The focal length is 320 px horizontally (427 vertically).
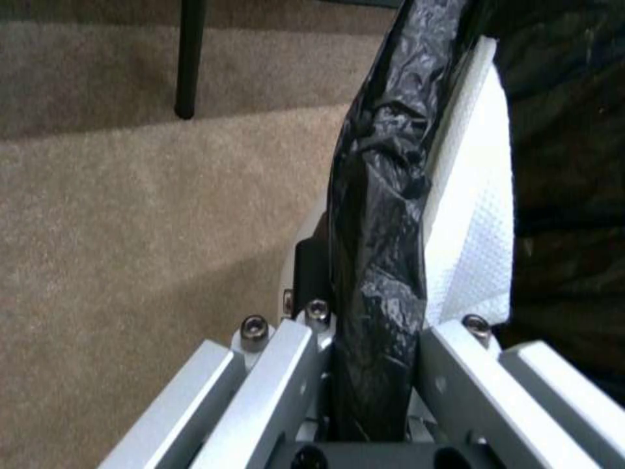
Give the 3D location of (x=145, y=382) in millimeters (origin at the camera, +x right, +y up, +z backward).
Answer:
(-188, -128, -358)

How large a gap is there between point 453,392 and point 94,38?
538mm

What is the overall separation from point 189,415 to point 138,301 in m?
0.359

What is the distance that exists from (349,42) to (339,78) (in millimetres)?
86

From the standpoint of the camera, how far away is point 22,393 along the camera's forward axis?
31.2 cm

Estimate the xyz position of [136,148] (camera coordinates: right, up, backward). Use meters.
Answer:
(-0.232, 0.085, -0.419)

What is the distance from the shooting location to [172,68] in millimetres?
470

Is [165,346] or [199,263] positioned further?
[199,263]

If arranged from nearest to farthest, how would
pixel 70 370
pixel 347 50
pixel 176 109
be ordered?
pixel 70 370
pixel 176 109
pixel 347 50

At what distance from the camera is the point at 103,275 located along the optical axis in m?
0.367

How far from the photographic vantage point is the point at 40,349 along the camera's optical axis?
32.6 centimetres

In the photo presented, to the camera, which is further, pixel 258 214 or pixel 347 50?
pixel 347 50

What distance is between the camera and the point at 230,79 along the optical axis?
51.0 centimetres

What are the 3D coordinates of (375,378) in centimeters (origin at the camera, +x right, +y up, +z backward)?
(1.9, -3.1, -9.0)

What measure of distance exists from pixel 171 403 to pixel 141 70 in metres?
0.480

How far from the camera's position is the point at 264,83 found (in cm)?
53.9

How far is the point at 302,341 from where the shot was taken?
0.084m

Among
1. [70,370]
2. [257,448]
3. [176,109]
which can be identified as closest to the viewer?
[257,448]

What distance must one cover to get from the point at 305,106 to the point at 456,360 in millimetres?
529

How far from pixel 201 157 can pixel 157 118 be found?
0.071 m

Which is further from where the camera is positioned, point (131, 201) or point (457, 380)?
point (131, 201)

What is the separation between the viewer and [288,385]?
74 mm

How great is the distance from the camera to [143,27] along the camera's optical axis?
1.529 feet
